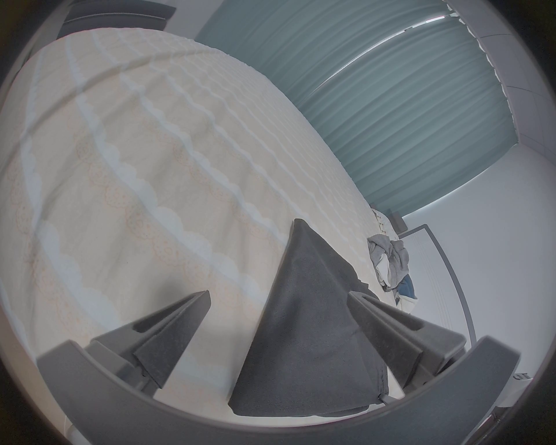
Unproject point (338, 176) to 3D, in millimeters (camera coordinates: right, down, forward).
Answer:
(301, -225, 690)

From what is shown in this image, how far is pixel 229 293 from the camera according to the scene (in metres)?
0.110

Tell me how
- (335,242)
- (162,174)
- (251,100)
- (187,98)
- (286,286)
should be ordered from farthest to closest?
(251,100), (335,242), (187,98), (286,286), (162,174)

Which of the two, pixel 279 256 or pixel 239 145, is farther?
pixel 239 145

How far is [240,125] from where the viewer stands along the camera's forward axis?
239mm

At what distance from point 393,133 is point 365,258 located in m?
1.432

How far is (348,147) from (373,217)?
2.450ft

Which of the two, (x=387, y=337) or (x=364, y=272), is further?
(x=364, y=272)

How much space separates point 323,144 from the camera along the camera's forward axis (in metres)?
0.927

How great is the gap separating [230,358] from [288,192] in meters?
0.229

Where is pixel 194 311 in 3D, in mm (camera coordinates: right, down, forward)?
(-46, 49, 70)

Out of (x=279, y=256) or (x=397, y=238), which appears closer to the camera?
(x=279, y=256)

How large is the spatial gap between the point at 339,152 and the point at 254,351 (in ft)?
5.456

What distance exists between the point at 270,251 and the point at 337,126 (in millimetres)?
1561

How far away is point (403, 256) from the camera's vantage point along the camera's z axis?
1.572ft

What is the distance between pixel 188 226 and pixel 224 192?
0.192ft

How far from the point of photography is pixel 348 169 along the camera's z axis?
1458 mm

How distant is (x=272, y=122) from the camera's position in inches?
14.33

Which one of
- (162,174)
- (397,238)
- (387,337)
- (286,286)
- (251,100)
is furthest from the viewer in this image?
(397,238)

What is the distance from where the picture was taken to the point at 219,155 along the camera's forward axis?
0.564 ft

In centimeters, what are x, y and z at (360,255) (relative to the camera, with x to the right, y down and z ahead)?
(24.0, 9.5, 39.7)

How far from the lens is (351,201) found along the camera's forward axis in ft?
2.113

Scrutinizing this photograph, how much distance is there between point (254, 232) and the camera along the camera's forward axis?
0.161 meters
